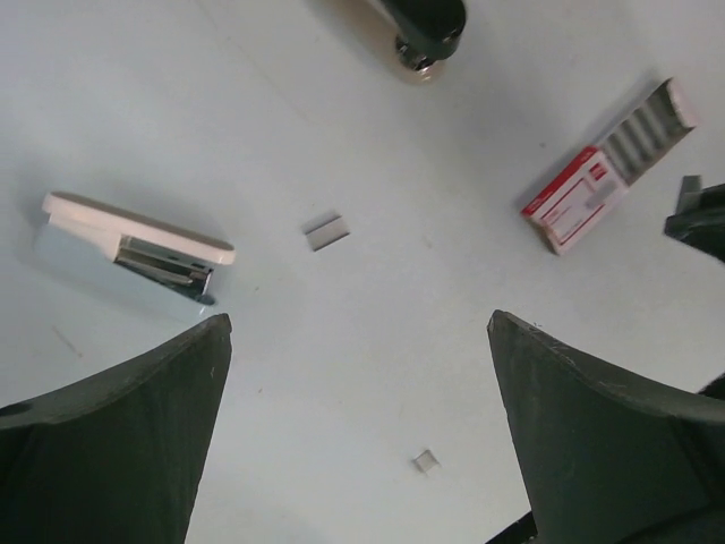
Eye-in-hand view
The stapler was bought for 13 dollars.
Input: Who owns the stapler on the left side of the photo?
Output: Can't tell from the photo.
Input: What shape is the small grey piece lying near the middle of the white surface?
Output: It is rectangular.
Input: Is it the staple box at (589, 181) or the stapler at (125, 244) that's farther from the camera? Return JSON.
Output: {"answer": "staple box"}
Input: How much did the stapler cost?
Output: The stapler cost 13 dollars.
Input: How far is point (238, 317) located from the staple box at (589, 181)? (in millimeters) Return JSON.
Output: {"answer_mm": 255}
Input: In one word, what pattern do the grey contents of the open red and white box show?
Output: Stripes
Input: What's the camera's distance to the strip at (326, 232)? (in millimeters) Return JSON.
Output: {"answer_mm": 288}
Input: Point (359, 418) is how far from the camera? (in millimeters) Return JSON.
Output: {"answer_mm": 315}
